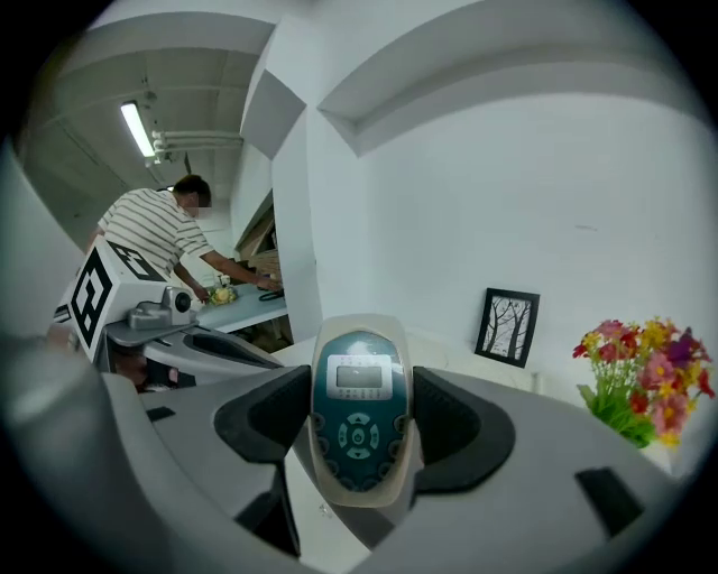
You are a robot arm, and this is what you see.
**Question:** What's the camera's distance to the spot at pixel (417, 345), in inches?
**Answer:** 10.9 in

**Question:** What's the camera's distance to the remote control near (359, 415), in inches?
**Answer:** 3.5 in

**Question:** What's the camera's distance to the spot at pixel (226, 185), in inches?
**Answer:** 117.5 in

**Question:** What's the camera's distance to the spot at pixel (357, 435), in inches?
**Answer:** 3.2 in

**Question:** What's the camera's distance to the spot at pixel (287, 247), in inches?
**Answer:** 25.5 in

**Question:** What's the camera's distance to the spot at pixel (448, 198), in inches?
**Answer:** 14.0 in

